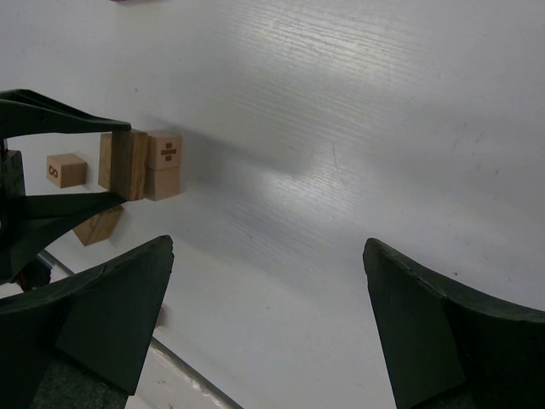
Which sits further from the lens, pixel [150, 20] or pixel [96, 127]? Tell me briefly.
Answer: Looks like pixel [150, 20].
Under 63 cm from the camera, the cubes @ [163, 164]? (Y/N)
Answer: Y
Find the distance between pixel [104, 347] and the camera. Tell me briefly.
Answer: I'd estimate 9.3 cm.
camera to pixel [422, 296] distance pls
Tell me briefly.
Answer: Roughly 8.7 cm.
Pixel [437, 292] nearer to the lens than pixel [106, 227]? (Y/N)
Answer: Y
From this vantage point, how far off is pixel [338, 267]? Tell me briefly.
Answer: Maybe 26.3 cm.
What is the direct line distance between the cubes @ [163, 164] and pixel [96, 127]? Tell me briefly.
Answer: About 6.5 cm, straight-line.
